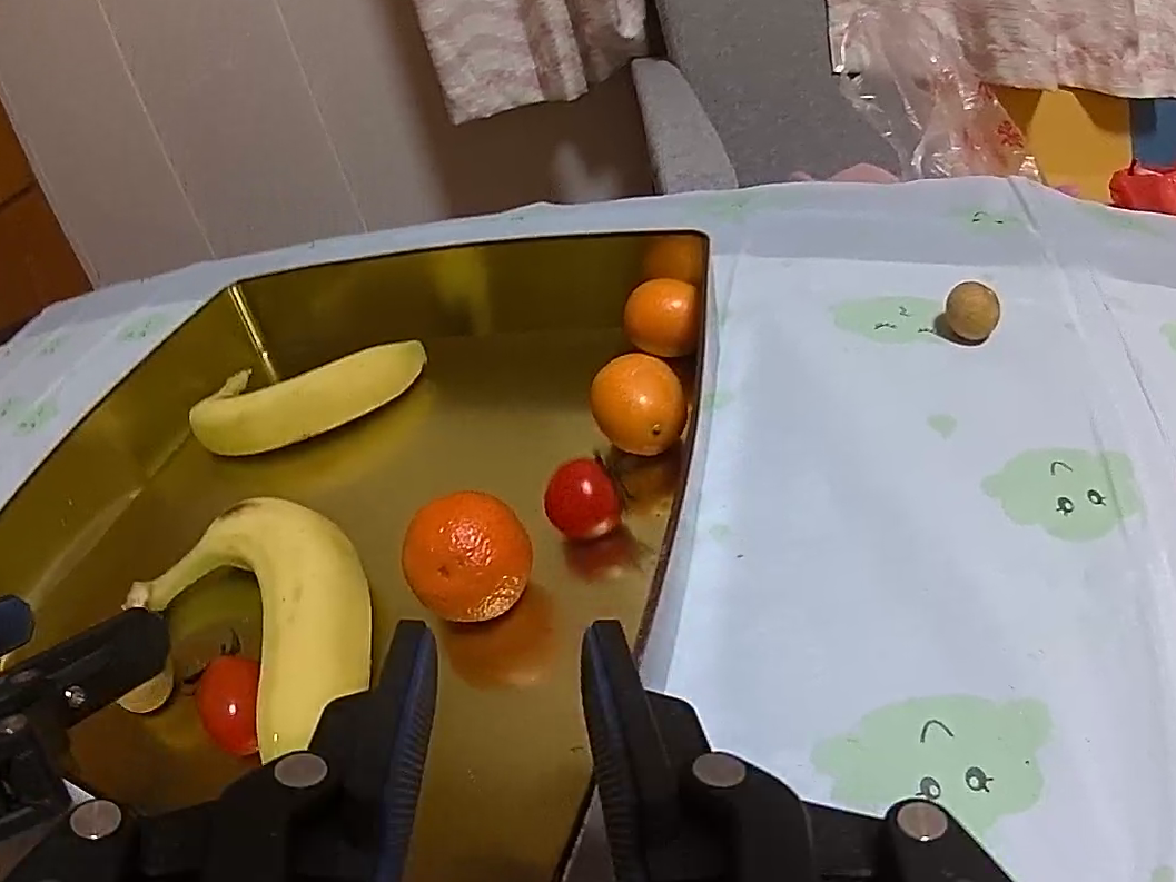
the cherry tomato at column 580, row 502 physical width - 25 mm
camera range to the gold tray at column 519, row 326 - 340 mm
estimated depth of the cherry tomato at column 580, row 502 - 220 mm
